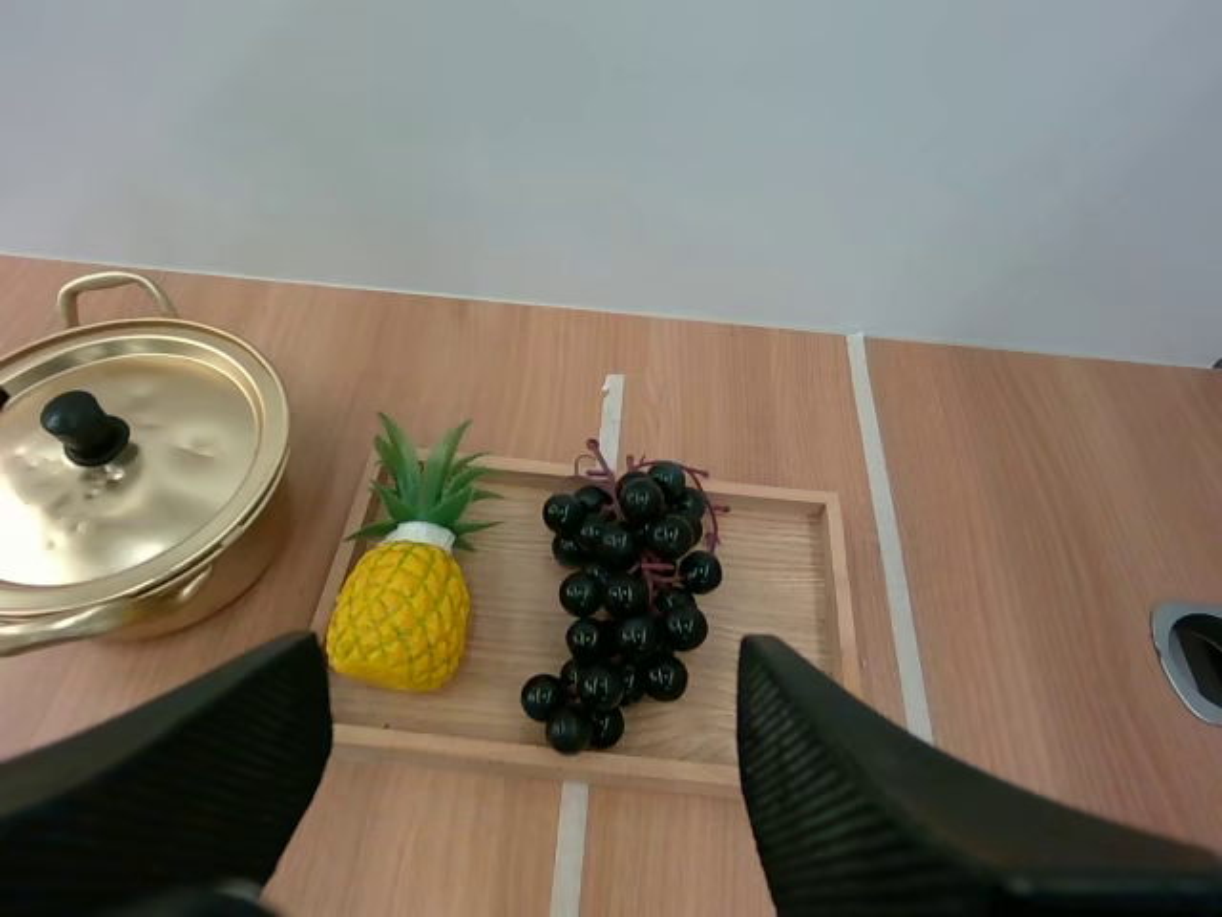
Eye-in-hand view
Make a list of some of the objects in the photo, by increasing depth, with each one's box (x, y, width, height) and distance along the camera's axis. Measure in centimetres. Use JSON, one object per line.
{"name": "yellow toy pineapple", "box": [327, 415, 171, 277], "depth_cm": 31.1}
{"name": "gold metal pot", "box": [0, 271, 288, 384], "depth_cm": 33.7}
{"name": "wooden tray", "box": [313, 458, 546, 337], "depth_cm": 40.3}

